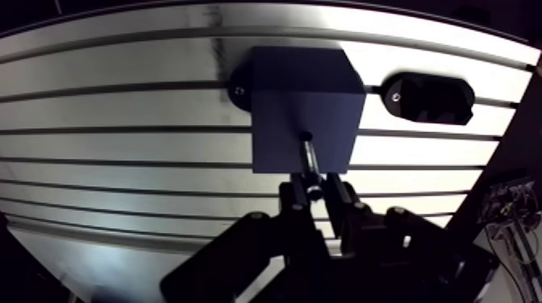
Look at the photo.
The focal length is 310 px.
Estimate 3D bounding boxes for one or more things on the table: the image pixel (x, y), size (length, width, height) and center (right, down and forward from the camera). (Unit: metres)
- black oval plastic part: [418, 97], [0.101, 0.038, 0.040], [0.150, -0.049, 0.248] m

